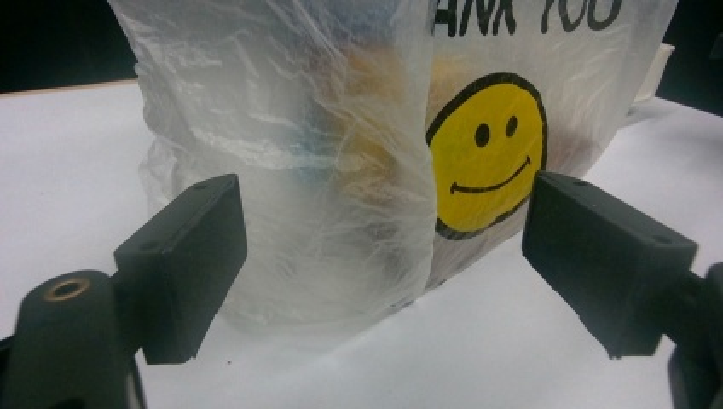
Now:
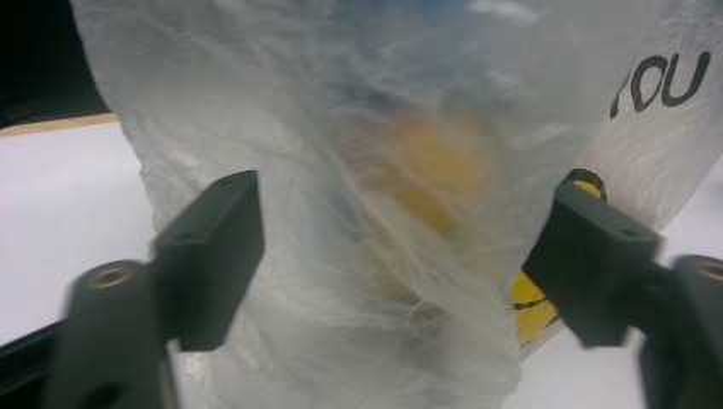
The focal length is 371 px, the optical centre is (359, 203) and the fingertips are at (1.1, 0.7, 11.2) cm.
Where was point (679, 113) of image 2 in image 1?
[604, 36]
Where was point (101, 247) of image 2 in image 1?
[95, 184]
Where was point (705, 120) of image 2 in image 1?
[626, 44]
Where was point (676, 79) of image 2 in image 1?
[598, 4]
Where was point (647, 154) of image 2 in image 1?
[578, 73]
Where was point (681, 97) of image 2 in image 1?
[604, 22]
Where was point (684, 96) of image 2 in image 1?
[606, 21]
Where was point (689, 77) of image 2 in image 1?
[610, 3]
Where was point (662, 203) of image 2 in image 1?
[597, 122]
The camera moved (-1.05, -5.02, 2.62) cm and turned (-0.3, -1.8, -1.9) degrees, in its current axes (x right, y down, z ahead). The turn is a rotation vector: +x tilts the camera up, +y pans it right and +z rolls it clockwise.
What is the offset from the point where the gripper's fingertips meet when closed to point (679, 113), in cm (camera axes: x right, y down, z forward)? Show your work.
Match in image 1: (604, 36)
Lens distortion: small
Corrected for the turn = (604, 36) rotated by (0.3, 1.8, 1.9) degrees = (627, 39)
Disparity in y = 39 − 113 = -74 px
Pixels from centre = 39 − 203 = -164 px
Depth = (focal length × move down − pixels from centre × move ahead) ÷ disparity = (371 × (-5.02) − (-164) × 2.62) ÷ (-74) = (-1862.42 − (-429.68)) ÷ (-74) = -1432.74 ÷ (-74) = 19.4 cm
Right of the camera ≈ 17.0 cm
Down from the camera ≈ -4.8 cm
Offset = (right, down, depth) − fingertips = (17.0, -4.8, 19.4) − (1.1, 0.7, 11.2) = (15.9, -5.5, 8.2) cm
Would the fingertips close on that exact spot? no
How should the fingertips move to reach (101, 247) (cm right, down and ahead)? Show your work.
Match in image 1: (95, 184)
Lens distortion: small
Corrected for the turn = (95, 184) rotated by (0.3, 1.8, 1.9) degrees = (113, 174)
Disparity in y = 174 − 247 = -73 px
Pixels from centre = 174 − 203 = -29 px
Depth = (focal length × move down − pixels from centre × move ahead) ÷ disparity = (371 × (-5.02) − (-29) × 2.62) ÷ (-73) = (-1862.42 − (-75.98)) ÷ (-73) = -1786.44 ÷ (-73) = 24.5 cm
Right of the camera ≈ -17.3 cm
Down from the camera ≈ 2.9 cm
Offset = (right, down, depth) − fingertips = (-17.3, 2.9, 24.5) − (1.1, 0.7, 11.2) = (-18.4, 2.2, 13.3) cm
Would the fingertips close on that exact spot? no
